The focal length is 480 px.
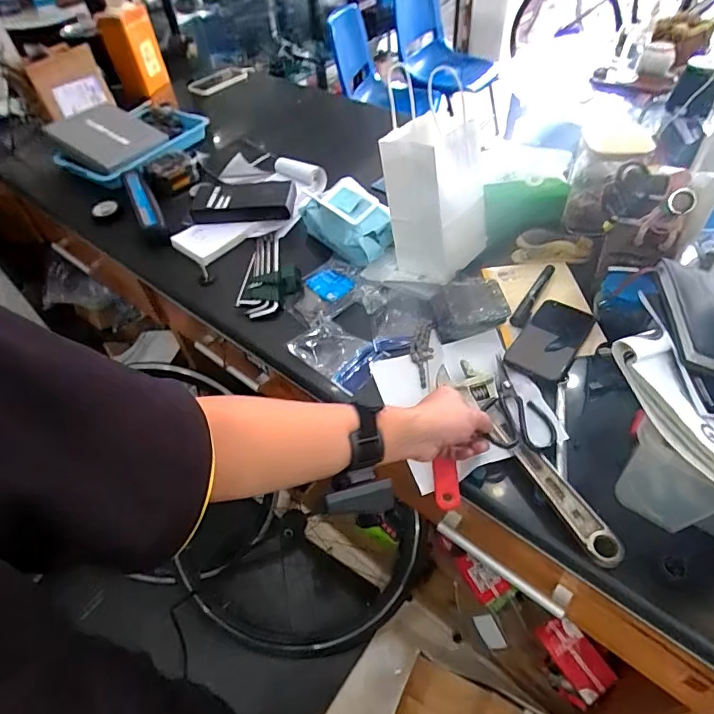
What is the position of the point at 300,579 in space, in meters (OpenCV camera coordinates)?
(-0.163, 0.647, 1.389)

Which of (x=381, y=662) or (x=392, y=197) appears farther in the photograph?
(x=381, y=662)

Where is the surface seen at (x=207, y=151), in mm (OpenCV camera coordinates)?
(-366, -502, 1173)

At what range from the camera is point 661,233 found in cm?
67.4

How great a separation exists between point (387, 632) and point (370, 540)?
23.1cm

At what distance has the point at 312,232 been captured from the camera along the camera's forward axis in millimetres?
921

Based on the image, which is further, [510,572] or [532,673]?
[532,673]

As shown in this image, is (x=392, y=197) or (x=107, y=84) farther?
(x=107, y=84)

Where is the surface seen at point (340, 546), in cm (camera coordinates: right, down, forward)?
(-4.5, 52.6, 132.7)

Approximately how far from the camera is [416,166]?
708 mm

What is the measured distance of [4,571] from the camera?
6.37 inches

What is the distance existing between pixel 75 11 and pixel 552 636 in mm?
2078

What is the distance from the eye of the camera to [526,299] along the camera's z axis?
2.542ft

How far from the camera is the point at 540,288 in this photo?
0.791 m

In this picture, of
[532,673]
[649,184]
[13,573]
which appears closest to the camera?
[13,573]

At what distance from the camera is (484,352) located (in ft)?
2.384

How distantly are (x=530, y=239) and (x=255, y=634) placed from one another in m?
1.150

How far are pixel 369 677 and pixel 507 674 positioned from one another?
0.344 m

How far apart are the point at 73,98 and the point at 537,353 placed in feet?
4.487

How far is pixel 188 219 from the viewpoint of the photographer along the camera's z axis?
0.965 metres

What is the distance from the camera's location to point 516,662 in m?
1.135

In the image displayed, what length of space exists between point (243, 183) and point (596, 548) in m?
0.940

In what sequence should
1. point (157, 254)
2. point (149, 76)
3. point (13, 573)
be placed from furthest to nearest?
point (149, 76), point (157, 254), point (13, 573)
